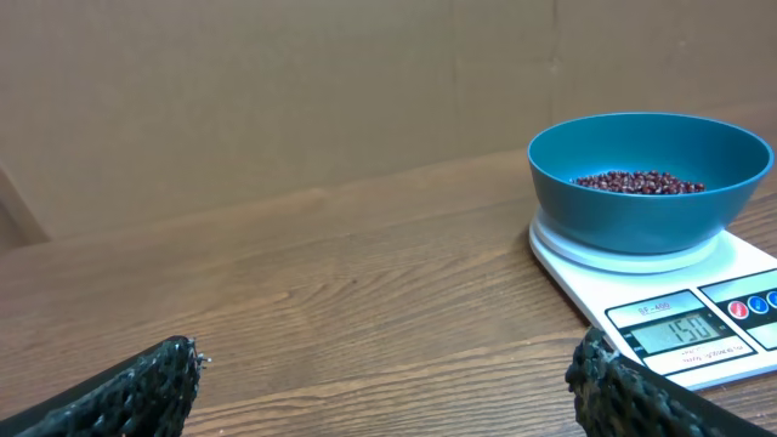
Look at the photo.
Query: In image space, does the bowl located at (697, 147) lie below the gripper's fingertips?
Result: no
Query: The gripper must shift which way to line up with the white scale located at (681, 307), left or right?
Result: right
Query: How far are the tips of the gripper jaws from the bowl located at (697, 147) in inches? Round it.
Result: 15 inches
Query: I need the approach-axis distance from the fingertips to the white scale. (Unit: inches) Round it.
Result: 6 inches
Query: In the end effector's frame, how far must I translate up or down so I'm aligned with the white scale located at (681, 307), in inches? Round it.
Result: down: 4 inches
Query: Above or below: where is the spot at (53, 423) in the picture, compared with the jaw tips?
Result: below
